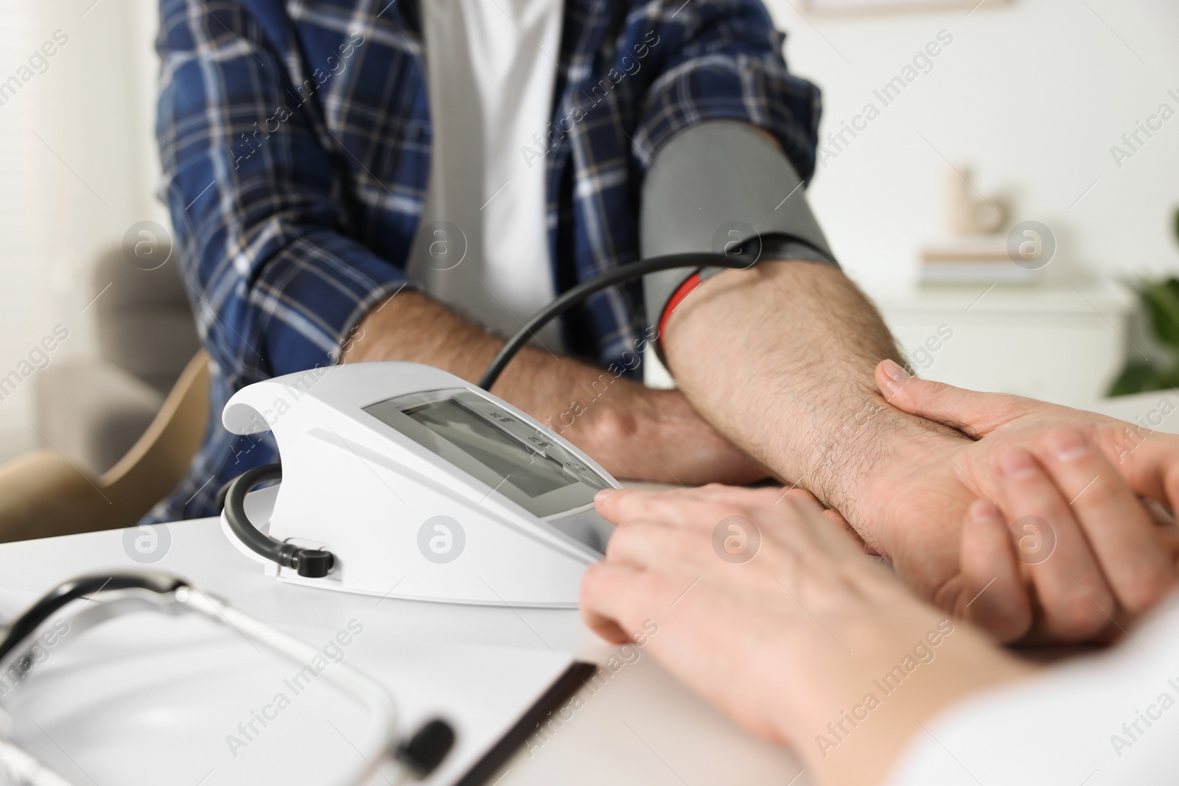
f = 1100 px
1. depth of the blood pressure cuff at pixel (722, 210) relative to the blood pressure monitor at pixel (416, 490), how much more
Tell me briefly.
That's about 0.280 m.
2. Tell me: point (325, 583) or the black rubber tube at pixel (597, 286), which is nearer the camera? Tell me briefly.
Looks like point (325, 583).
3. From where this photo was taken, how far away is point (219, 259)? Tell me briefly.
0.678 m or so.
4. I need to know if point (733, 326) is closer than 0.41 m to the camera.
no
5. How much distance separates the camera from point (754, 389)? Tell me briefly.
Roughly 0.581 m from the viewpoint.
